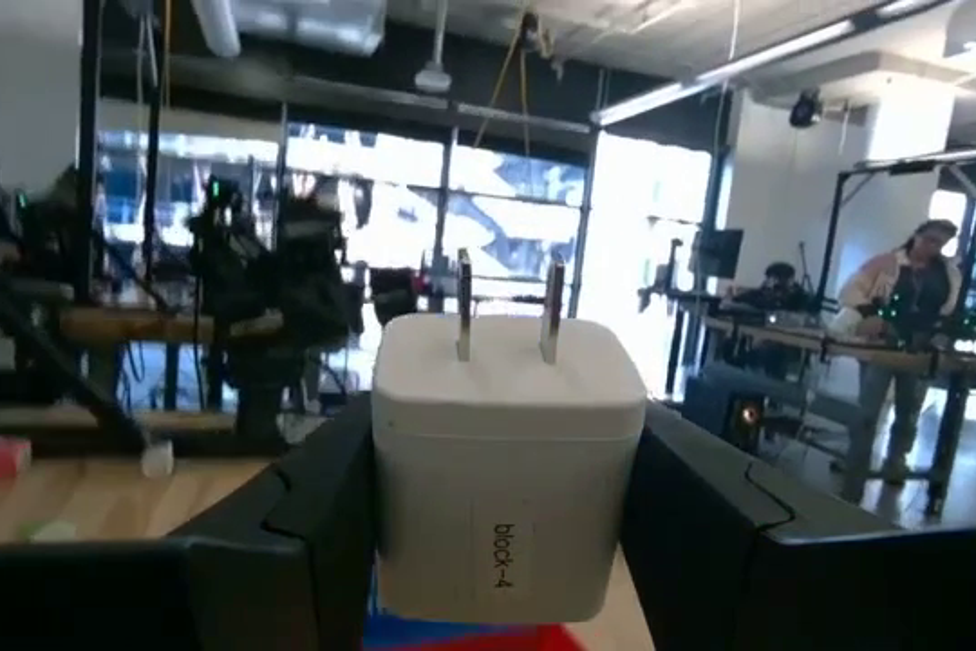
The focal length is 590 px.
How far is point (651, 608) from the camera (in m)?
0.083
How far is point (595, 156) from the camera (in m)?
4.750
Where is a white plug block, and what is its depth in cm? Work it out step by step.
Position in the image: (508, 427)
Endpoints: (378, 466), (629, 473)
Span in the image = √((629 − 378)² + (473 − 466)²) = 251 px
Physical span ≈ 3.6 cm
Distance from the camera = focal length × physical span / span in the image = 590 × 3.6 / 251 = 8.5 cm
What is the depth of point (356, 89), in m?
4.367
